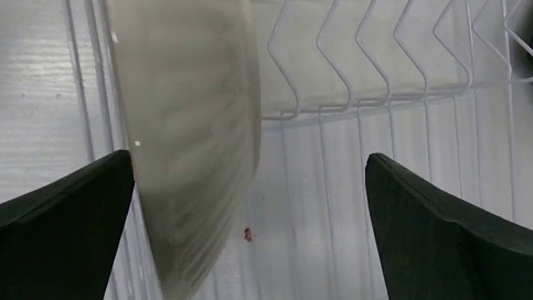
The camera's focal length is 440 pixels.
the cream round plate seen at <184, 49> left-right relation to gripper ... Left
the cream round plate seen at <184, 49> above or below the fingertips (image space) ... Above
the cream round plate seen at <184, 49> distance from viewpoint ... 10 cm
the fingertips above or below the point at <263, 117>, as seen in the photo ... Below
